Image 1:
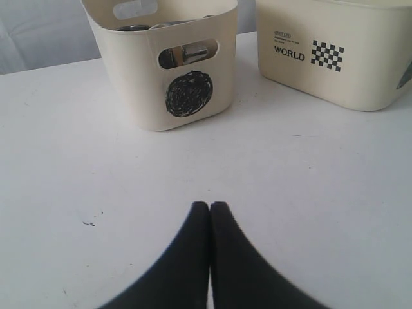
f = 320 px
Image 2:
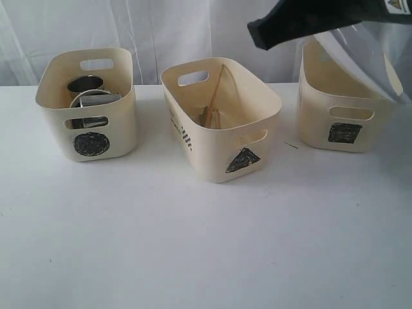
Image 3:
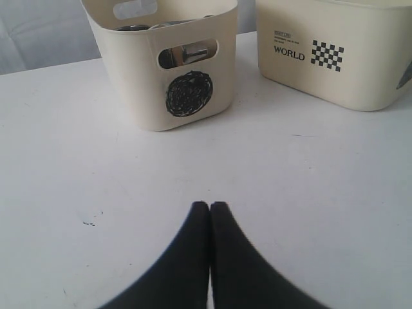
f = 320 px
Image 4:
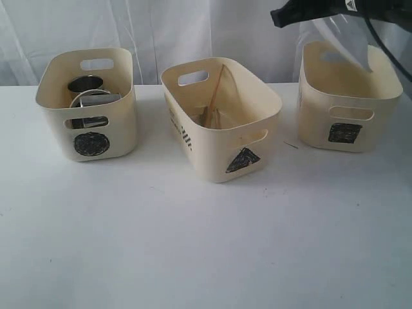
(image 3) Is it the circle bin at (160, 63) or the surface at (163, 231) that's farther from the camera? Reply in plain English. The circle bin at (160, 63) lies farther out.
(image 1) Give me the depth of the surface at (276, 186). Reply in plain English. 335 mm or so.
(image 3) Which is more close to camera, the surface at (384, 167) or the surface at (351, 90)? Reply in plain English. The surface at (384, 167) is the nearer one.
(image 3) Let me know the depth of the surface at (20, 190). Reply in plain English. It's roughly 361 mm from the lens.
